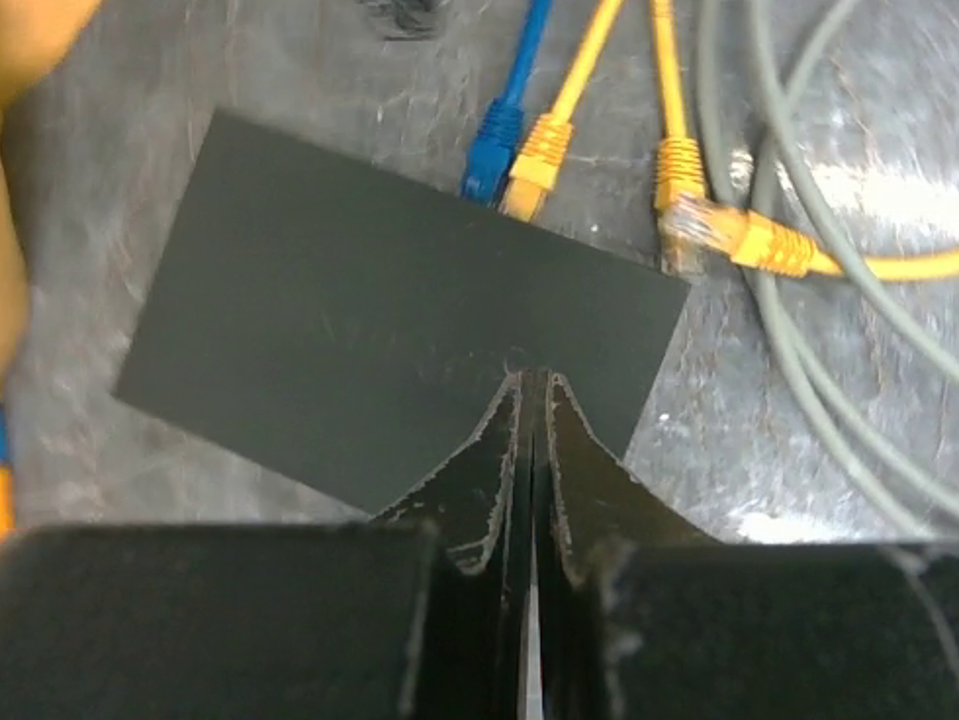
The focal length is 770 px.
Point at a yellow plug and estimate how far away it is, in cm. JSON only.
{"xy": [535, 175], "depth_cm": 23.8}
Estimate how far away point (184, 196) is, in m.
0.243
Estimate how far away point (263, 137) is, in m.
0.240
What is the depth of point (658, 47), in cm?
24.6
